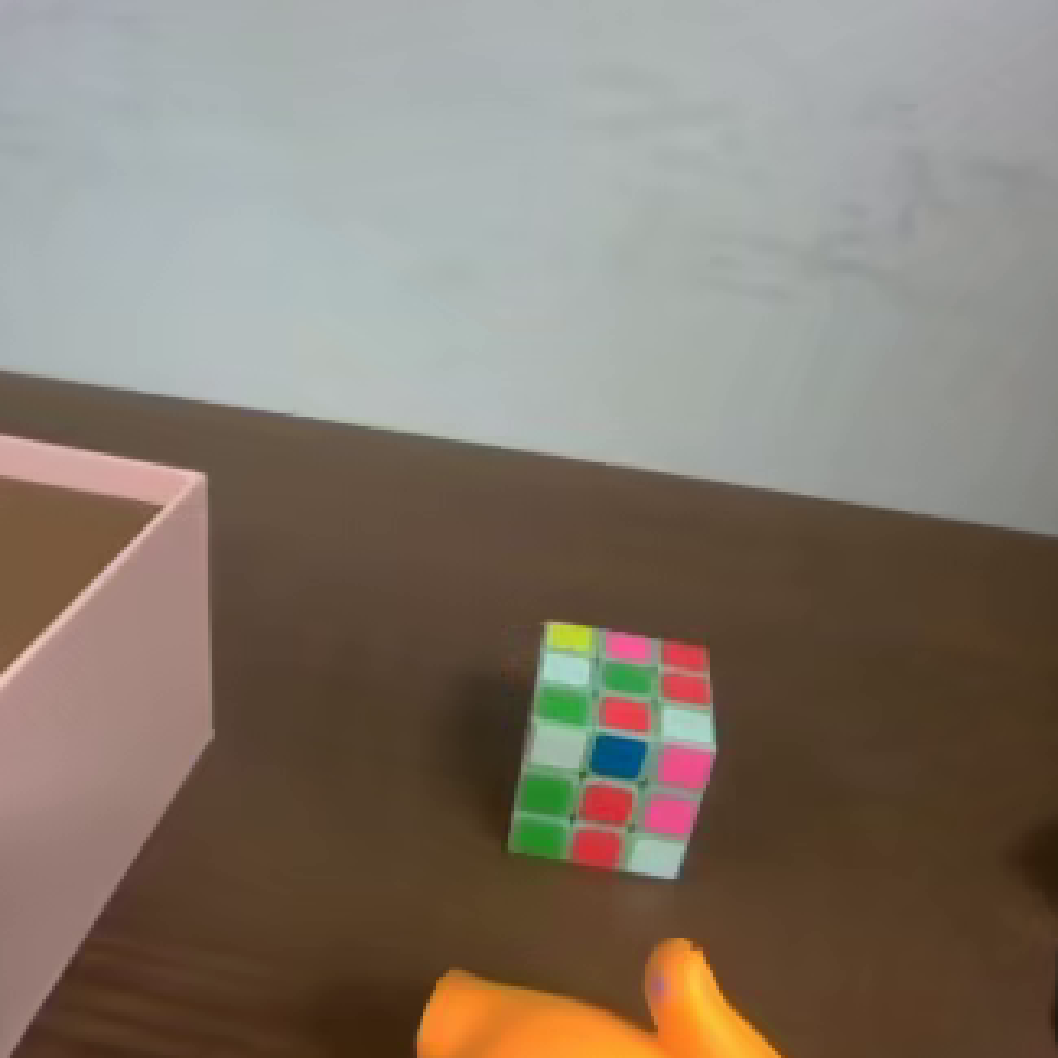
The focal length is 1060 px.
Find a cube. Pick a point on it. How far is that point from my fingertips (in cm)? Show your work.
Where the fingertips would meet: pixel (489, 970), depth ≈ 9.5 cm
Cube: pixel (620, 743), depth ≈ 31.4 cm
Ahead = object depth - fingertip depth = 31.4 - 9.5 = 21.9 cm
Right of the fingertips ≈ 3.8 cm
Down from the fingertips ≈ 1.3 cm
Straight-line distance = sqrt(ahead^2 + right^2 + down^2) = sqrt(21.9^2 + 3.8^2 + 1.3^2) = 22.3 cm
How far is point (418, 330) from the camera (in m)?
0.602
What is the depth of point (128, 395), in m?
0.623
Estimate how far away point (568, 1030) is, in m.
0.216
